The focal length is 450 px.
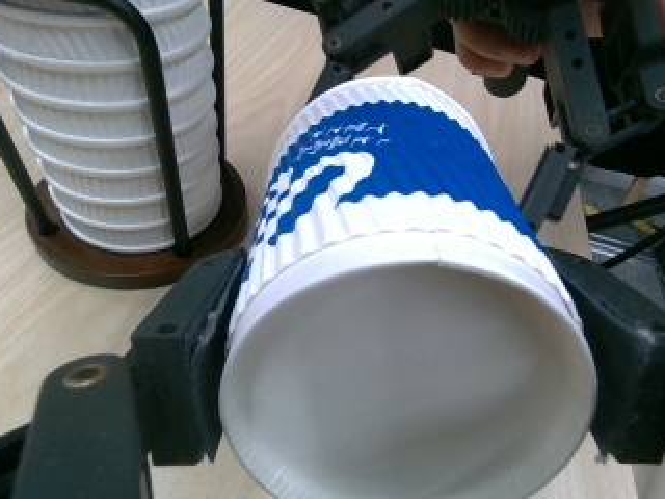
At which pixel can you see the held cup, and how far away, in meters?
(395, 271), 0.061 meters

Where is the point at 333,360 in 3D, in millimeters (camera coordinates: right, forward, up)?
(0, 70, -17)

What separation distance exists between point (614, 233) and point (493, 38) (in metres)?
1.474

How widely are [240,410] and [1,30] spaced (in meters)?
0.148

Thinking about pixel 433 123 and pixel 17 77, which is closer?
pixel 433 123

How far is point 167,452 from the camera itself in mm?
72

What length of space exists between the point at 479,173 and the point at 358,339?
37 mm

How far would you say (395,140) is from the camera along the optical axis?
0.082 m

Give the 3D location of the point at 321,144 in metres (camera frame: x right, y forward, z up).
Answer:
(-0.002, 0.087, 0.020)

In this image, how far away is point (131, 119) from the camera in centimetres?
16.4

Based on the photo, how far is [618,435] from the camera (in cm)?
6.9

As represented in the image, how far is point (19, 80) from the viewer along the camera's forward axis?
0.155 metres

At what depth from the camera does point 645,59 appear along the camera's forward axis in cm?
13.5

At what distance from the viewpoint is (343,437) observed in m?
0.076

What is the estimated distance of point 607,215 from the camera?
49.73 inches

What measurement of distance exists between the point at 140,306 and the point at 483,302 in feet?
0.590

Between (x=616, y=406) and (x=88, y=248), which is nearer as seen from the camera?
(x=616, y=406)

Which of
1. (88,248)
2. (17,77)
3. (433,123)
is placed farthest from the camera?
(88,248)
